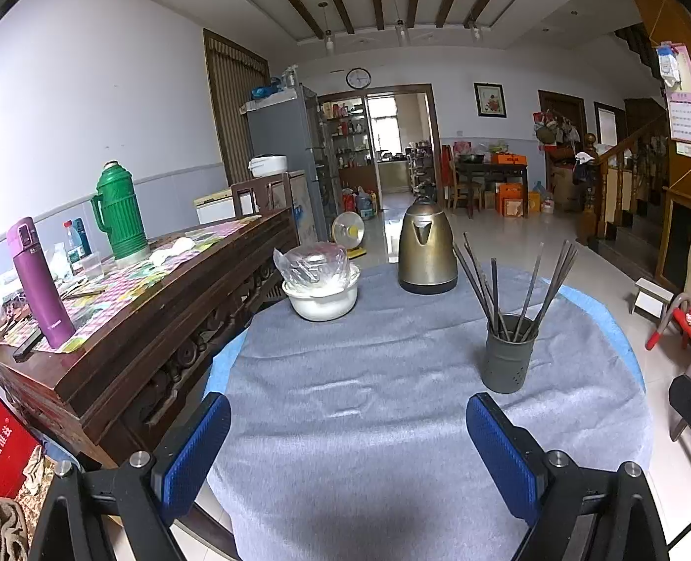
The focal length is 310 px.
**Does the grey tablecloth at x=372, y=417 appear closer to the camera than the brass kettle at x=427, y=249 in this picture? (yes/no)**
Yes.

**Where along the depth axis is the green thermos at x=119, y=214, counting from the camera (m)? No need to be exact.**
~0.69 m.

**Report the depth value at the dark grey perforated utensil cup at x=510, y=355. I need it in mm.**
~360 mm.

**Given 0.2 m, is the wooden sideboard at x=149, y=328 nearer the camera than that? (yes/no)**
No.

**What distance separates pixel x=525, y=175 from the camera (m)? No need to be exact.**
~3.42 m.

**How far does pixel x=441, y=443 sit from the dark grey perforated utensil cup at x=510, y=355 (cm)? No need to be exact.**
~15 cm.

